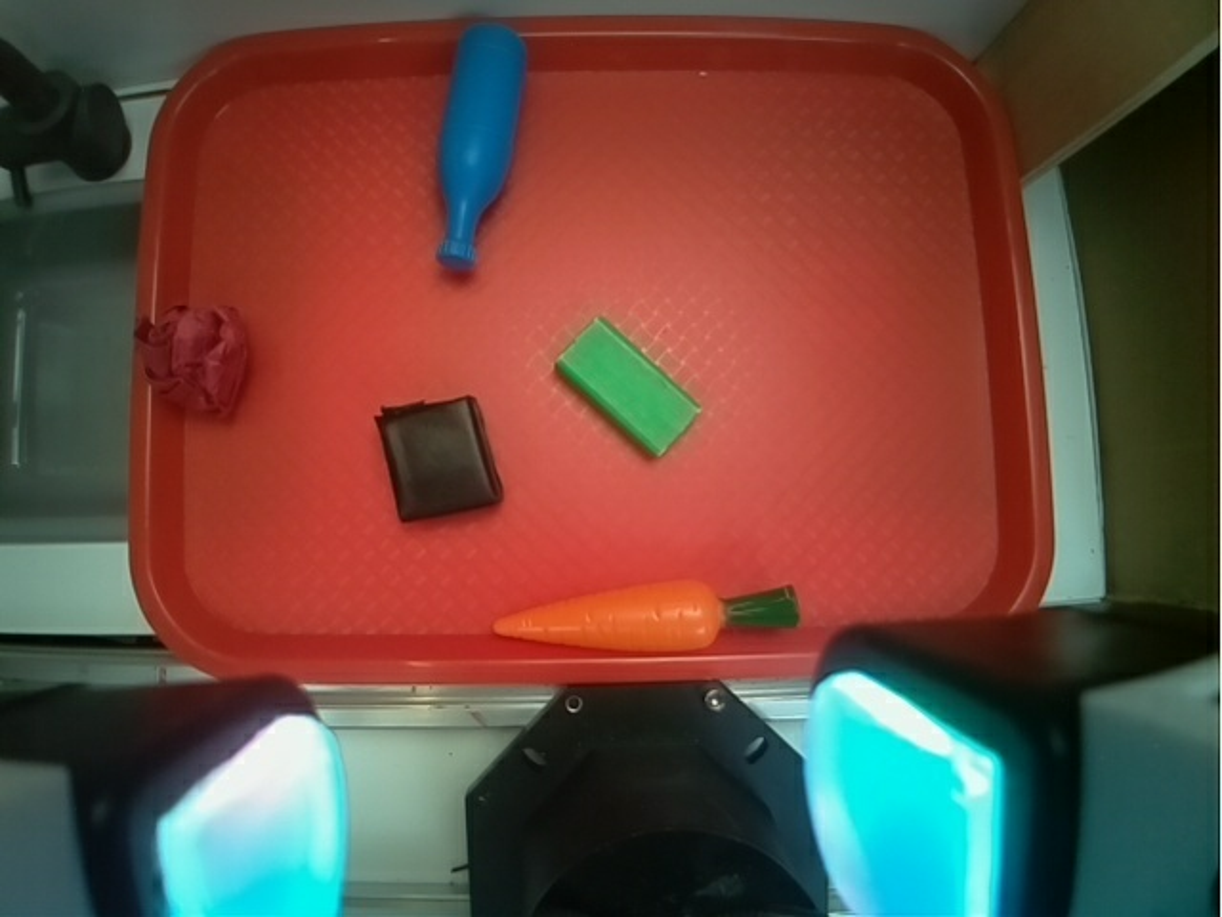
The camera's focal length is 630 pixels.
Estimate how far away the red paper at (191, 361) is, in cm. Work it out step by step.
Actual size: about 4.4 cm
Endpoints: (140, 361), (247, 361)
Size in the image = 247 - 140 = 107 px
Distance = focal length * actual size / size in the image = 630 * 4.4 / 107 = 25.9 cm
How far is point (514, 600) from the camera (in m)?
0.274
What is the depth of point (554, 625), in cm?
26.1
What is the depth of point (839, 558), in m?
0.276
